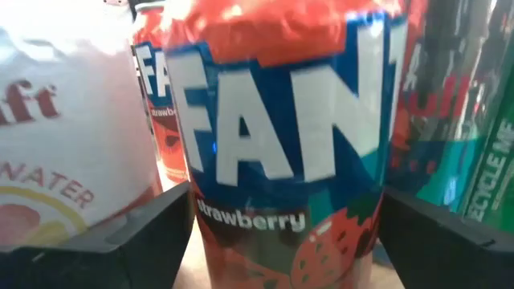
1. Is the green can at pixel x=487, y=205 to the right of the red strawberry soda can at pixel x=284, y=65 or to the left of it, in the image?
Right
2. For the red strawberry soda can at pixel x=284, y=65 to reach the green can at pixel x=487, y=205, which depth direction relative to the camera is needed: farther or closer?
Farther
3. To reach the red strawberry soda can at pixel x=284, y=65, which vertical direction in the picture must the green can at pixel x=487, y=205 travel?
Up
